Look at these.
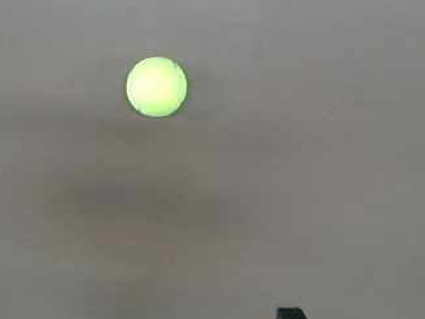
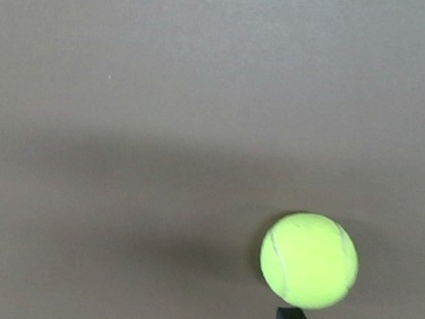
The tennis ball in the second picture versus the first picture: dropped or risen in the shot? Dropped
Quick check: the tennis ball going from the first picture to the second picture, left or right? Right
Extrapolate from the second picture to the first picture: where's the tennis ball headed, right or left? Left
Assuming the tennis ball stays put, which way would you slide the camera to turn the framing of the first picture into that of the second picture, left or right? Left
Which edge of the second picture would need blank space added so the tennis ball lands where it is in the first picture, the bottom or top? Bottom
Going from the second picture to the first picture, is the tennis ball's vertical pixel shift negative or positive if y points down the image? Negative
